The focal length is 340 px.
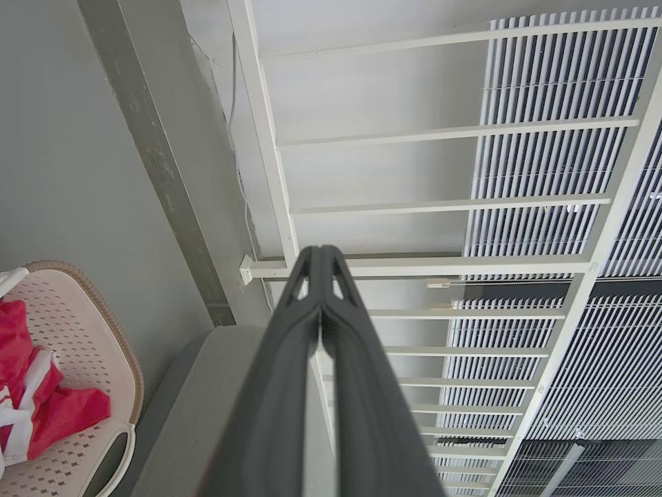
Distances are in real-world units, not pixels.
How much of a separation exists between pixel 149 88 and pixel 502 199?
2.643ft

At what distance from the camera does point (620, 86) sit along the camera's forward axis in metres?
0.69

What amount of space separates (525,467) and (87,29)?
222.2 centimetres

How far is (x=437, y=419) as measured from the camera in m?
1.39

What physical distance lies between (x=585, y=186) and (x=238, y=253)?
2.945ft

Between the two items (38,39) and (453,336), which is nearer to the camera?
(38,39)

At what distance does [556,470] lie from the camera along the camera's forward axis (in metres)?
1.61

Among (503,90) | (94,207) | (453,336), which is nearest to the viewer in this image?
(94,207)

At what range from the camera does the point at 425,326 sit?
1.21 m

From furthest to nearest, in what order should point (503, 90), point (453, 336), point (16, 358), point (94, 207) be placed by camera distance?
point (453, 336), point (503, 90), point (94, 207), point (16, 358)

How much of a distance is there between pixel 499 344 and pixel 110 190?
3.916 feet

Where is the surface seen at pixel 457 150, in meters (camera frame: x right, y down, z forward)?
(0.362, -0.282, 0.984)

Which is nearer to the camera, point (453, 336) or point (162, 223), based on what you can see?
point (162, 223)

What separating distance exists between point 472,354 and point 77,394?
1.10 m

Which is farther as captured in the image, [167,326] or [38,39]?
[167,326]

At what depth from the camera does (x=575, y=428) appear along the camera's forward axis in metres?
1.42

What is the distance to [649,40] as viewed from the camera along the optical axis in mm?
636

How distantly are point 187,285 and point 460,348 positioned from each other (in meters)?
0.89

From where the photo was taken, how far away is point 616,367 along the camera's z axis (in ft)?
3.95

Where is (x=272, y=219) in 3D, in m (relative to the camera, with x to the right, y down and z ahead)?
(-0.197, -0.098, 1.110)

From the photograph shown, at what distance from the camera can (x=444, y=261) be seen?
0.96m

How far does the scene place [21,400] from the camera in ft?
1.17

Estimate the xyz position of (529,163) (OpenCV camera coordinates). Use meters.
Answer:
(0.457, -0.196, 0.795)
